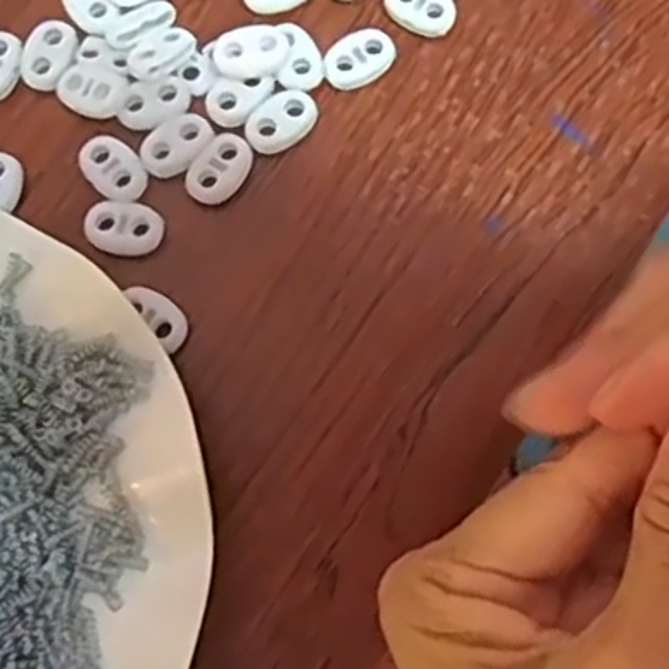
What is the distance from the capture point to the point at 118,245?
0.28m

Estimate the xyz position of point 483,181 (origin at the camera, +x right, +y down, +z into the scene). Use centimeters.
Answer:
(4.4, -4.6, 28.7)

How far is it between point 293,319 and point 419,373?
39 millimetres

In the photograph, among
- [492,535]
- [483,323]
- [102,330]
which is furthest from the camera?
[483,323]

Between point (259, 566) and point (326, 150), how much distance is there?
0.399ft

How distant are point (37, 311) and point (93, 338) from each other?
19 mm

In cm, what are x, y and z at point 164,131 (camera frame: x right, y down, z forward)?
(-5.1, -6.0, 28.4)

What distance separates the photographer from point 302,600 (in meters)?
0.26

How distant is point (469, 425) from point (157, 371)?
0.286 feet

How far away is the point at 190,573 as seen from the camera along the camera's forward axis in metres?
0.24

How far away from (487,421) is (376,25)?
0.413ft

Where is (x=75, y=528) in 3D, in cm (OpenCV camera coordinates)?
(-6.7, 5.0, 25.2)

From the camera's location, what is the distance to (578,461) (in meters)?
0.19

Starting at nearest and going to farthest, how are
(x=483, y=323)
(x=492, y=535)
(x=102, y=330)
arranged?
1. (x=492, y=535)
2. (x=102, y=330)
3. (x=483, y=323)

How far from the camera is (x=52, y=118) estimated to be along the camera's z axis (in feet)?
0.95

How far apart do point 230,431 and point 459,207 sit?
94mm

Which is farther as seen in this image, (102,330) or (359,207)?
(359,207)

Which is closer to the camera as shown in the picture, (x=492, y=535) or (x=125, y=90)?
(x=492, y=535)

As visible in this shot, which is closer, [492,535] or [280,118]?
[492,535]

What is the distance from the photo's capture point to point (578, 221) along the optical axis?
0.28m

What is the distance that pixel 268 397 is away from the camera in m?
0.27

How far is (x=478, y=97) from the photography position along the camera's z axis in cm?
29.2

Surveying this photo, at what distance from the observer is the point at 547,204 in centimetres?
28.5
